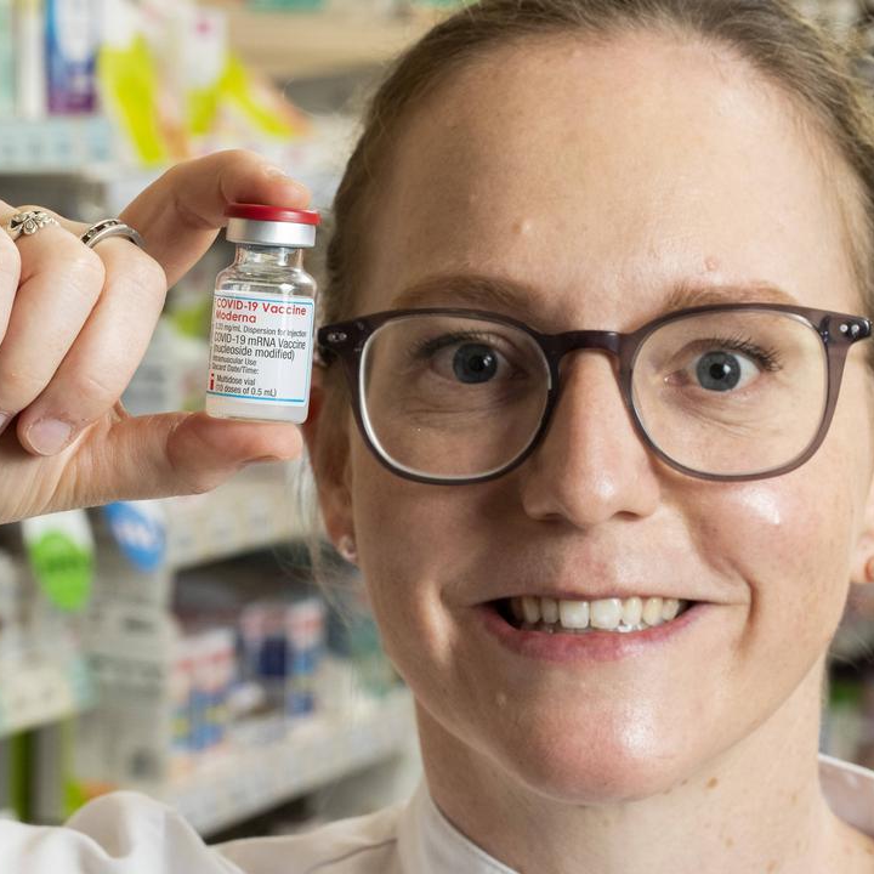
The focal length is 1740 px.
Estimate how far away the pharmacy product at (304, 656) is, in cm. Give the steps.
Edges: (303, 599), (303, 715)
Physical size ≈ 21.1 cm
Size in pixels = 715 − 599 = 116 px
Depth = focal length × physical size / size in pixels = 1740 × 21.1 / 116 = 316.5 cm
